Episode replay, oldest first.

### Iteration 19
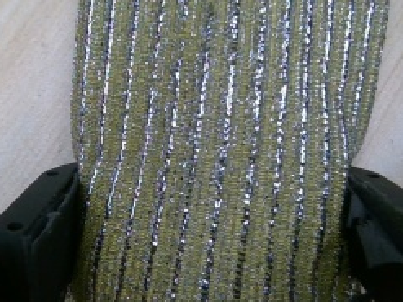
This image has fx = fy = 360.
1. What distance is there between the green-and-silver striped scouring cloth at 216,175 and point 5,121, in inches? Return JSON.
{"estimate_in": 2.8}
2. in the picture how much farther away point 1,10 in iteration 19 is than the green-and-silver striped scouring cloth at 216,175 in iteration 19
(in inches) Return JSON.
{"estimate_in": 1.3}

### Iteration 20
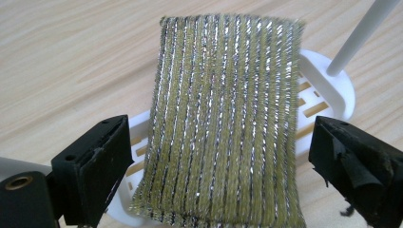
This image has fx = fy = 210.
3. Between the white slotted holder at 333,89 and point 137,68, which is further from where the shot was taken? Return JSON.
{"estimate": "point 137,68"}
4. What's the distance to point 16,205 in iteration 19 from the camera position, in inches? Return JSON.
{"estimate_in": 2.7}
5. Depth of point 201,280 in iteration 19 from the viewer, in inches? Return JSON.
{"estimate_in": 3.0}
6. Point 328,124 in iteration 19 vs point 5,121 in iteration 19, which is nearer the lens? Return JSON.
{"estimate": "point 328,124 in iteration 19"}
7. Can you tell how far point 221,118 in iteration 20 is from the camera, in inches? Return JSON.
{"estimate_in": 4.8}
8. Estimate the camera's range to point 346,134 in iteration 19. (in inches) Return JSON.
{"estimate_in": 3.5}
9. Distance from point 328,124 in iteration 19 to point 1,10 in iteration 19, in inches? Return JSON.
{"estimate_in": 4.2}
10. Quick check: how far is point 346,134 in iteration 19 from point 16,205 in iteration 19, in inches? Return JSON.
{"estimate_in": 3.0}
